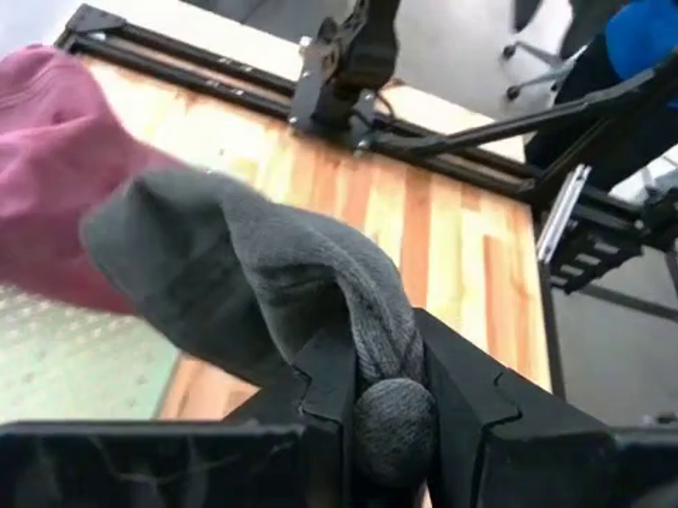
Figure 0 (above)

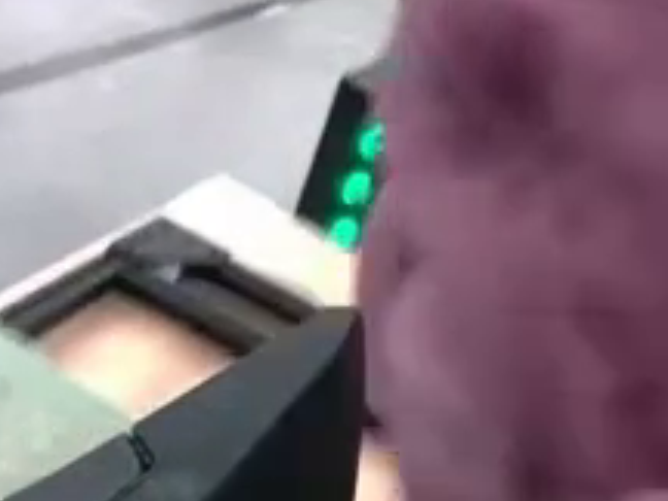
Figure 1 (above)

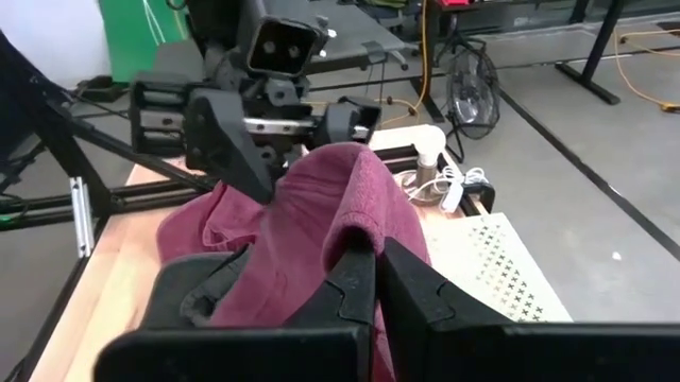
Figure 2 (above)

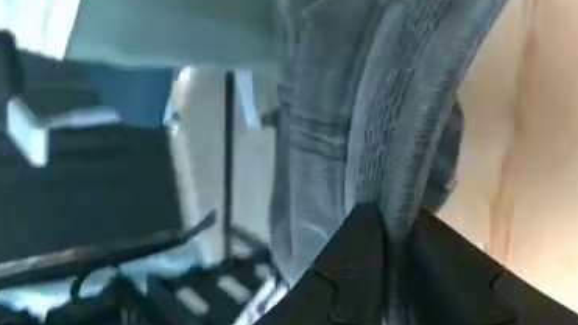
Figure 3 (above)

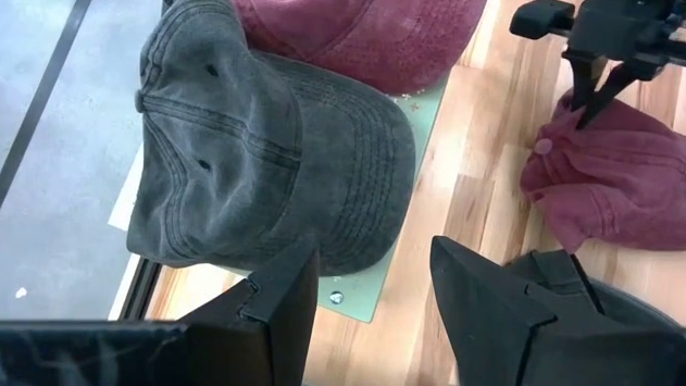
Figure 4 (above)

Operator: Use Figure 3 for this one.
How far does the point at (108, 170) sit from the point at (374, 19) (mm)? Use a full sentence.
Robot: The estimated distance from the point at (108, 170) to the point at (374, 19) is 2289 mm.
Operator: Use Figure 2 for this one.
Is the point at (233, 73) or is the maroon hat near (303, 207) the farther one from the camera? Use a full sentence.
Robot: Of the point at (233, 73) and the maroon hat near (303, 207), the more distant from the viewpoint is the point at (233, 73).
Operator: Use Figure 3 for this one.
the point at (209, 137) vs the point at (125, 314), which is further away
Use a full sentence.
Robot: Of the point at (209, 137) and the point at (125, 314), the more distant from the viewpoint is the point at (209, 137).
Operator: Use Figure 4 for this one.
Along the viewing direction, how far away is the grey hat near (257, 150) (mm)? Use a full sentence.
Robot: The grey hat near (257, 150) is at a depth of 211 mm.
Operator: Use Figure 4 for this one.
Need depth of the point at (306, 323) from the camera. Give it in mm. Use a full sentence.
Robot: Seen from the camera, the point at (306, 323) lies at a depth of 85 mm.
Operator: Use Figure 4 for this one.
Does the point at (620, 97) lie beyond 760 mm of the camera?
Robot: no
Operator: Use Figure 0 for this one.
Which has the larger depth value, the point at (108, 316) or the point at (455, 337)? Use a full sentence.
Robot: Of the point at (108, 316) and the point at (455, 337), the more remote from the camera is the point at (108, 316).
